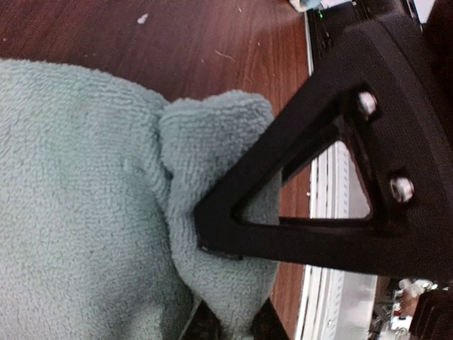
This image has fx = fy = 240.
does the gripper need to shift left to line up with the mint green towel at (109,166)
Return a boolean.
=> true
